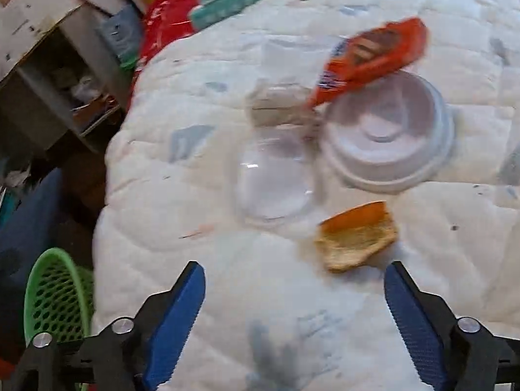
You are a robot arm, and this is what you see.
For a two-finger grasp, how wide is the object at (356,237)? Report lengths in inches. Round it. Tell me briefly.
The object at (356,237) has a width of 1 inch.
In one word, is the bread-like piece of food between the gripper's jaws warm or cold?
Unknown
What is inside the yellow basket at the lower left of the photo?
The basket is green, not yellow.
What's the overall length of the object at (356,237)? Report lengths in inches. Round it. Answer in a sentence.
In the real world, the longest dimension of the object at (356,237) is about 2 inches.
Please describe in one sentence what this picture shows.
A gripper with two dark jaws with blue inner pads is positioned over a pale quilted surface holding a piece of bread-like food, clear plastic containers, a round whitish lid-like object and a red-orange packet, with a perforated green basket at the lower left.
